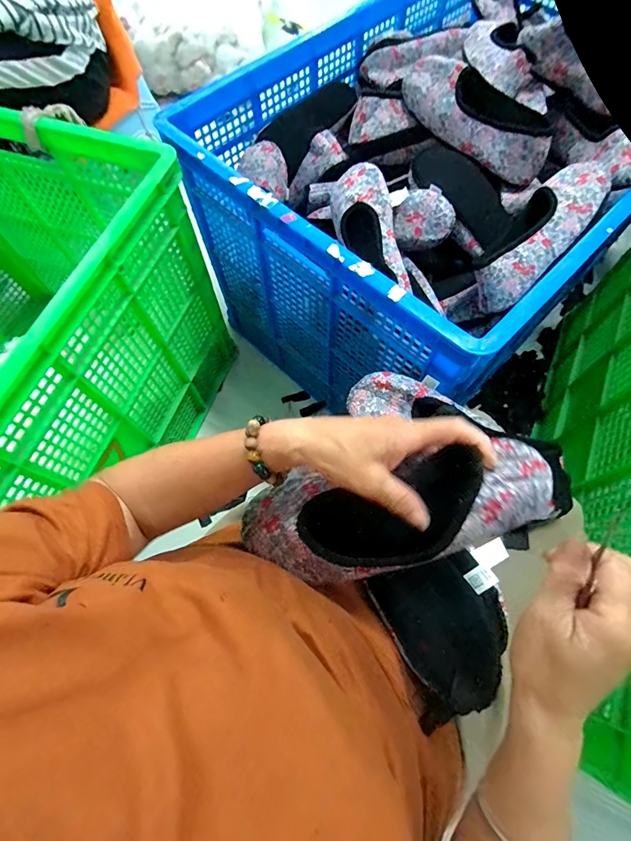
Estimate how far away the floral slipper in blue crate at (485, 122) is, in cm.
65.1
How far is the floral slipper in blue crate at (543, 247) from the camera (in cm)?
59.0
